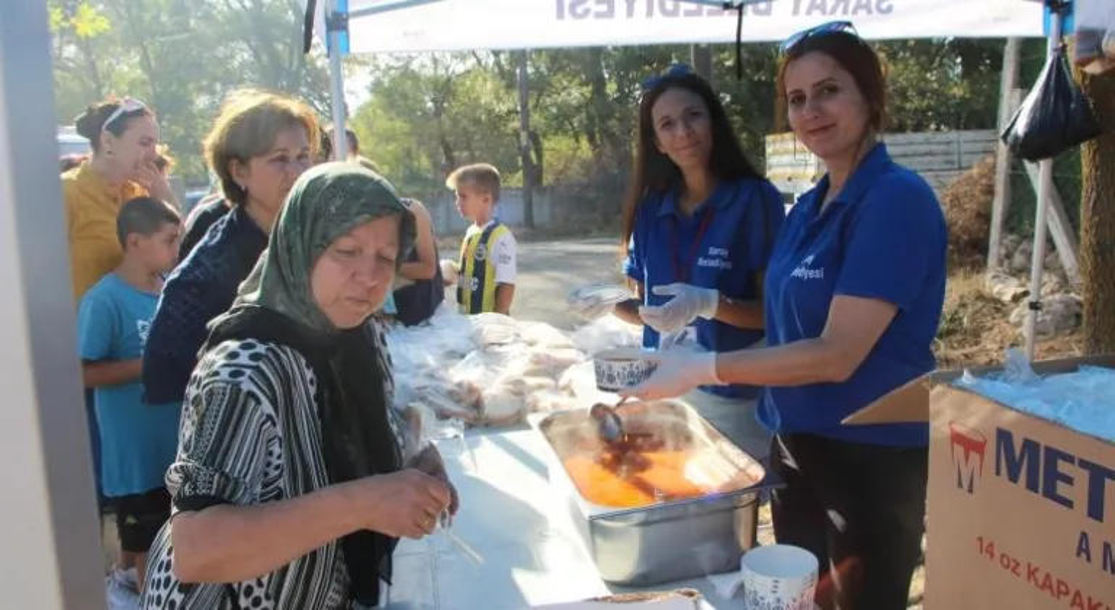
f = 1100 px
Question: Find the true width of the woman serving food @ <699, 238>. (Unit: metres) Return JSON.
Answer: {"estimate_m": 0.45}

Question: Straight-line distance, the woman in blue polo shirt @ <841, 331> to the woman serving food @ <699, 238>? (Unit: metres) Return JSON.
Answer: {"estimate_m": 0.60}

Question: Please work out how wide the woman in blue polo shirt @ <841, 331> is. (Unit: metres) Return JSON.
Answer: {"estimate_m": 0.45}

Question: how wide the food container @ <661, 523> is? (Unit: metres) Return JSON.
Answer: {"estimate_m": 0.37}

Question: Range to the food container @ <661, 523>? (Unit: metres) Return JSON.
Answer: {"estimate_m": 1.61}

Question: Can you see whether the woman in blue polo shirt @ <841, 331> or the woman serving food @ <699, 238> is farther from the camera? Return JSON.
Answer: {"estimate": "woman serving food"}

